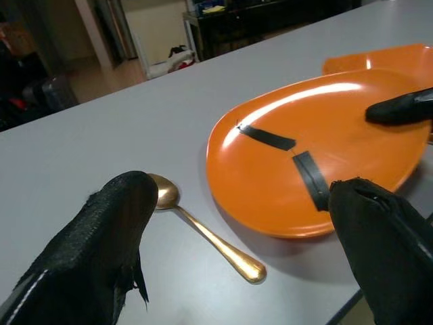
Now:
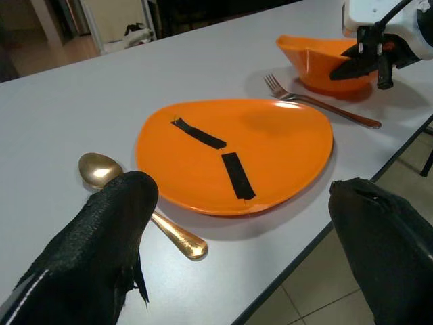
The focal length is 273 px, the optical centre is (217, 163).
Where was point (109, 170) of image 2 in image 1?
[166, 190]
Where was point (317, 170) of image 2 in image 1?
hidden
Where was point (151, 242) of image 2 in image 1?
[209, 262]
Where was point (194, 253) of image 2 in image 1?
[251, 276]
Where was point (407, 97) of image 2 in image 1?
out of view
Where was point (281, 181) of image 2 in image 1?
hidden
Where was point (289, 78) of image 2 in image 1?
hidden
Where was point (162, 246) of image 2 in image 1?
[220, 267]
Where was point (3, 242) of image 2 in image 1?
hidden
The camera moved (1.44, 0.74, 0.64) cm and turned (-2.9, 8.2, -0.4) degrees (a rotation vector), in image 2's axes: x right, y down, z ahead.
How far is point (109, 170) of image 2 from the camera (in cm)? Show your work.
Same point in image 1: (166, 190)
Lens distortion: small
With the camera's turn undone = (166, 190) rotated by (2.9, -8.2, 0.4) degrees = (124, 176)
Shift in x = 124 - 109 = 15 px
Pixels from centre = 124 - 217 = -93 px
Depth = (focal length * move right - pixels from centre * move ahead) / shift = (273 * 1.44 - (-93) * 0.64) / 15 = (393.12 - (-59.52)) / 15 = 452.64 / 15 = 30.2 cm
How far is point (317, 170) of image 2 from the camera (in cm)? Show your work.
Same point in image 1: hidden, so can't triangulate
Estimated depth: about 26.6 cm
